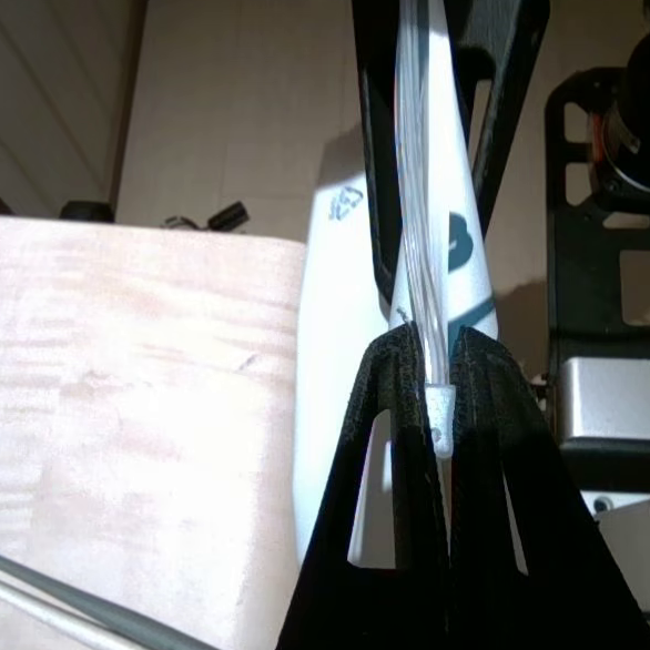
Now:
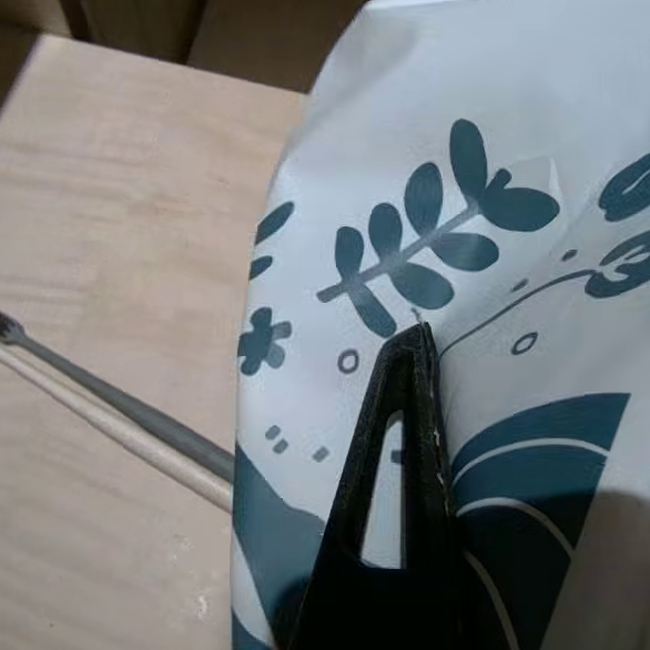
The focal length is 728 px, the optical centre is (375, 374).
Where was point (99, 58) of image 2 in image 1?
[9, 231]
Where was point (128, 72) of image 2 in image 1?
[39, 241]
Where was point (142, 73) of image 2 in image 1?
[54, 240]
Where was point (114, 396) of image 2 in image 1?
[76, 599]
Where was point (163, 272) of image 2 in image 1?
[105, 456]
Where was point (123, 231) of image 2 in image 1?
[60, 418]
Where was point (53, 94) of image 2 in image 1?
out of view
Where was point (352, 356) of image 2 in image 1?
out of view
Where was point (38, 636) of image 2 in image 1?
out of view
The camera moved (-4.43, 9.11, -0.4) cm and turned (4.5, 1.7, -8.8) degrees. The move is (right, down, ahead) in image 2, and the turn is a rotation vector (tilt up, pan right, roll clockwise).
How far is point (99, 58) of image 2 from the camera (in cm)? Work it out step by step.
Match in image 1: (9, 231)
Lens distortion: small
Without the rotation = (9, 231) rotated by (-4.5, -1.7, 8.8) degrees = (9, 232)
Shift in y = 232 - 58 = 174 px
Pixels from centre = 232 - 374 = -142 px
Depth = (focal length · move down - pixels from centre · move ahead) / shift = (728 · 9.11 - (-142) · (-0.4)) / 174 = (6632.08 - 56.8) / 174 = 6575.28 / 174 = 37.8 cm
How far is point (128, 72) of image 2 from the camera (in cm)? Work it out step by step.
Match in image 1: (39, 241)
Lens distortion: small
Without the rotation = (39, 241) rotated by (-4.5, -1.7, 8.8) degrees = (38, 247)
Shift in y = 247 - 72 = 175 px
Pixels from centre = 247 - 374 = -127 px
Depth = (focal length · move down - pixels from centre · move ahead) / shift = (728 · 9.11 - (-127) · (-0.4)) / 175 = (6632.08 - 50.8) / 175 = 6581.28 / 175 = 37.6 cm
